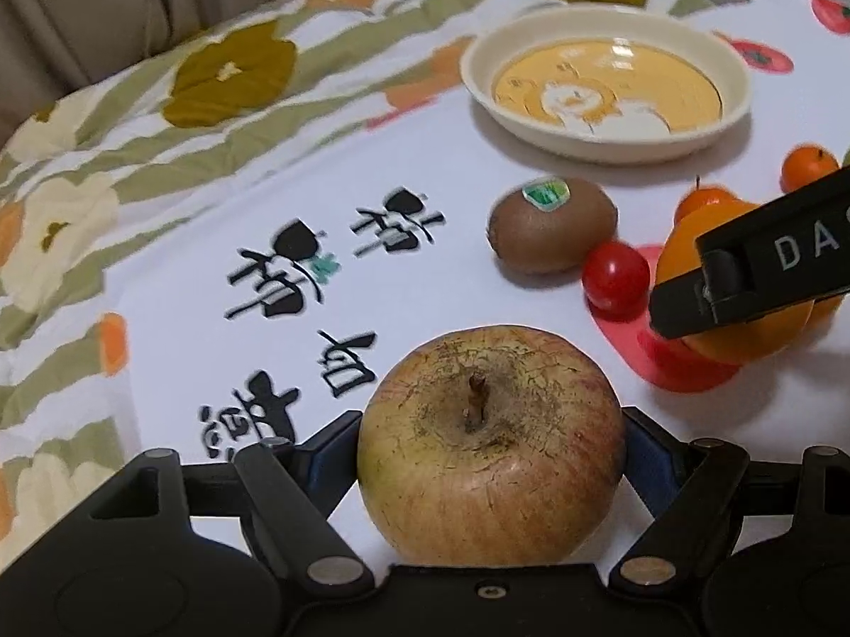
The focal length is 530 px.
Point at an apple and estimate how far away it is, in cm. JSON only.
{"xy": [493, 438], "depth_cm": 11.3}
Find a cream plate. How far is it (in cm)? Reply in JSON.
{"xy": [592, 83], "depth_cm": 35.3}
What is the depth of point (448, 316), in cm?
25.0
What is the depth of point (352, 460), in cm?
12.5
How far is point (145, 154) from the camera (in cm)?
68.5
